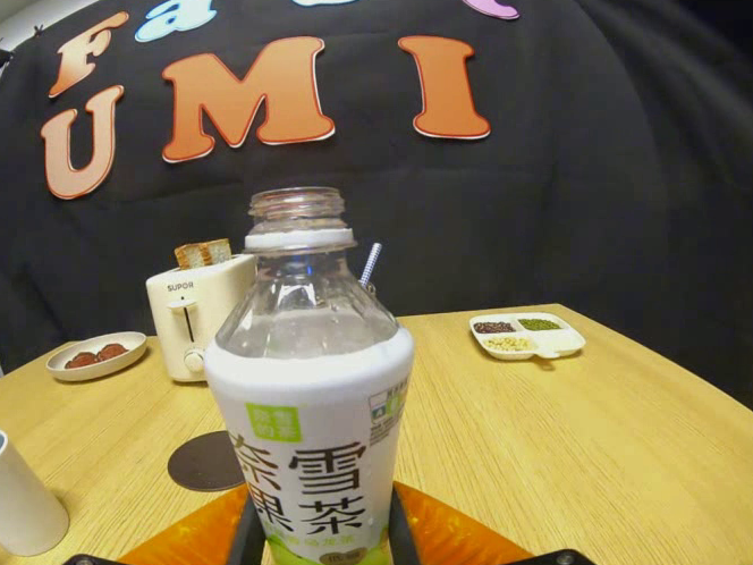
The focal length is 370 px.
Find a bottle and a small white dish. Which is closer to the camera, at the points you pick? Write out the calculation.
Bottle: pixel (309, 354), depth ~ 8.3 cm
Small white dish: pixel (67, 373), depth ~ 47.5 cm
Depths: 8.3 < 47.5
Closer to the camera: bottle
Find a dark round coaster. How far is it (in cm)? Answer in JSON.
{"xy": [203, 464], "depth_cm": 28.0}
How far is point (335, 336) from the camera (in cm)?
8.6
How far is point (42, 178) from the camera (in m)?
0.660
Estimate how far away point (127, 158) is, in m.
0.616
